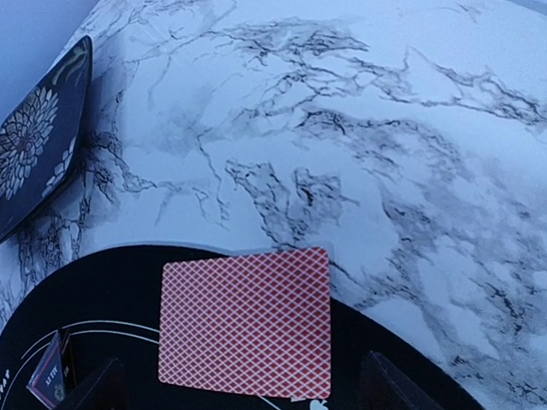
* **alignment offset from the gripper's centerline to the patterned dark tray at <38, 140>:** 216 mm to the left, 7 mm up
* **fingertip distance (the red-backed card at <244, 322>):** 54 mm
* **remaining stroke from the gripper tips to the patterned dark tray at <38, 140>:** 260 mm
